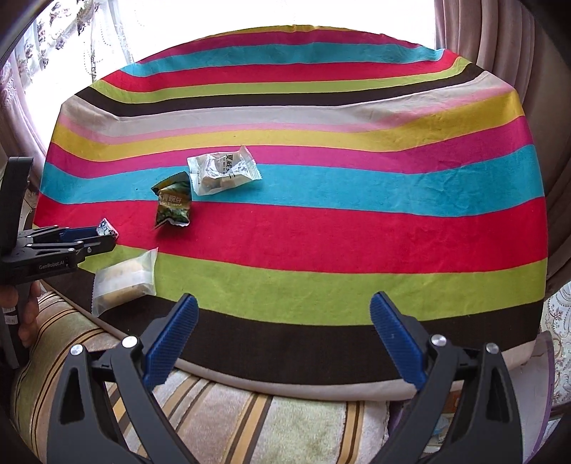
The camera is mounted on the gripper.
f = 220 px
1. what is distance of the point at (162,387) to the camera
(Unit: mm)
It's roughly 112 mm from the lens.
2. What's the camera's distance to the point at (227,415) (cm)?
Close to 10.1 cm.
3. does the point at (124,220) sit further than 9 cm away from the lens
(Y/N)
Y
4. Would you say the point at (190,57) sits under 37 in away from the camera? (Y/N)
Y
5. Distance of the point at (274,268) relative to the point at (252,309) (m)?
Straight line: 0.039 m.
